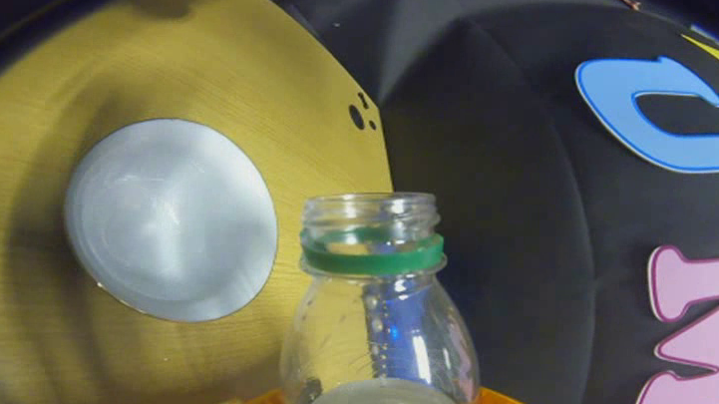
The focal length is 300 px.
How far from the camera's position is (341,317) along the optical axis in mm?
78

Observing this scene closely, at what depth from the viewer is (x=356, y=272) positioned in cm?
7.7

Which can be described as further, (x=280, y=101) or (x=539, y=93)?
(x=539, y=93)

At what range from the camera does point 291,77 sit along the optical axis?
0.888 ft

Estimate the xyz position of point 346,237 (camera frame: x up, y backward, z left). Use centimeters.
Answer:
(-1.1, -7.9, 0.3)

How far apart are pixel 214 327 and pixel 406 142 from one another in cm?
47.6

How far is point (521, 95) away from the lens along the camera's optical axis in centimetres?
41.9

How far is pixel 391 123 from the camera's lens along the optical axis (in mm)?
561

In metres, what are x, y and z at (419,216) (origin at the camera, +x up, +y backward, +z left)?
(-0.004, -0.083, -0.016)

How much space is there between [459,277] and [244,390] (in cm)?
35.9

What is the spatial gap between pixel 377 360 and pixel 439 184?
1.422ft

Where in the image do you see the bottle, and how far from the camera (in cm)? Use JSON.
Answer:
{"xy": [380, 350], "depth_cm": 7.3}

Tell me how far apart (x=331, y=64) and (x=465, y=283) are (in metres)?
0.407

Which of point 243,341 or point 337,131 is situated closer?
point 243,341

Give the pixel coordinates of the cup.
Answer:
[171,220]

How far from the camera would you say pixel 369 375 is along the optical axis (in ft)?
0.232

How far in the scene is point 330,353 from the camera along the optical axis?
0.075 metres

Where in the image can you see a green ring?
(372, 264)

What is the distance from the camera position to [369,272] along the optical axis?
0.076 metres

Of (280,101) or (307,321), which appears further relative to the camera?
(280,101)
